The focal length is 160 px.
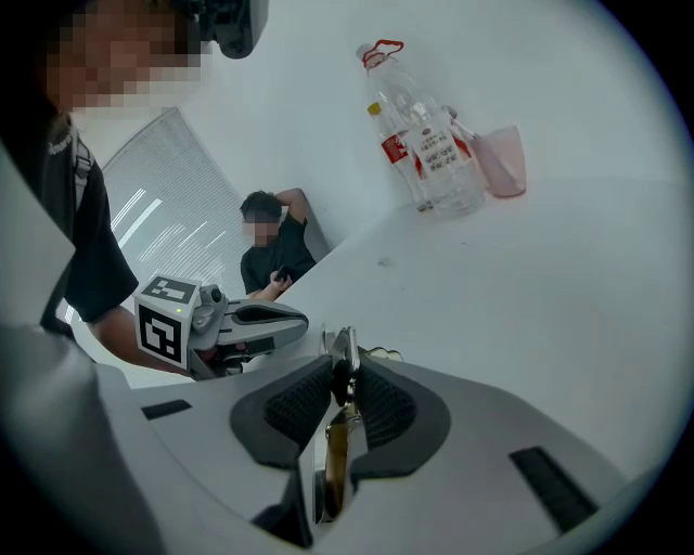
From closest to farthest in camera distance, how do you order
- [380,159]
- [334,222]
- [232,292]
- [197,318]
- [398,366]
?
[398,366], [197,318], [380,159], [334,222], [232,292]

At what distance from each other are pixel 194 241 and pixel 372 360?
4.744 feet

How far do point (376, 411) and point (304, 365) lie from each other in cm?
4.7

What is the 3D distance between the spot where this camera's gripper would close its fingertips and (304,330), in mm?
97

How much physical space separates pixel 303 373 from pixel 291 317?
0.128m

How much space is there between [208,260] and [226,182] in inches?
23.79

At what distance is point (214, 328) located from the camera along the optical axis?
0.495ft

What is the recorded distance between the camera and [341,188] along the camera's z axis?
551mm

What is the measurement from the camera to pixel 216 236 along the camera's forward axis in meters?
1.013

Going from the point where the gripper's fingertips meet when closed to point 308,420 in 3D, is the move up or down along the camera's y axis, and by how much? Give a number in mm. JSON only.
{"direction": "down", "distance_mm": 27}

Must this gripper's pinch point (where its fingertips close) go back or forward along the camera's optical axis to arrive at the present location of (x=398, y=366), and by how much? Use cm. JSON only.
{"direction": "back", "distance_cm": 2.7}

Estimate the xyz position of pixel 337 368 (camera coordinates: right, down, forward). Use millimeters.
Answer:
(-5, 60, 98)

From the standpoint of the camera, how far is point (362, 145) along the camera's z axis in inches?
14.88

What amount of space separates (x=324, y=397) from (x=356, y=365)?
28mm

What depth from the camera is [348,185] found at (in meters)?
0.517

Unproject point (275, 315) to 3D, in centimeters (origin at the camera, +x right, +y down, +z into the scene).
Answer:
(-9.0, 5.4, 20.2)

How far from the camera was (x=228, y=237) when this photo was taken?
1.051 m

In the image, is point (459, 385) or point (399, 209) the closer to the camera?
point (459, 385)

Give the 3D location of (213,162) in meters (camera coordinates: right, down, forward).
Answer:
(-1.020, -0.875, 0.910)

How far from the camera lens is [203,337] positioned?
139 mm

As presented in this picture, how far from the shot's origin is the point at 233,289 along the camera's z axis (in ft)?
3.622

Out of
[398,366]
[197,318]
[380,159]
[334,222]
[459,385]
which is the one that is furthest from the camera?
[334,222]

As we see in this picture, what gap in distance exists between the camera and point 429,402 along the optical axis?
0.051m

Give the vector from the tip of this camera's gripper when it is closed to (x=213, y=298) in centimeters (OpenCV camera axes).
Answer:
(-15.9, -2.3, 6.6)

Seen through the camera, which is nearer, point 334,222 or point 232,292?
point 334,222

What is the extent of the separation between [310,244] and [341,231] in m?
0.313

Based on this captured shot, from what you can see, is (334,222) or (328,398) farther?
(334,222)
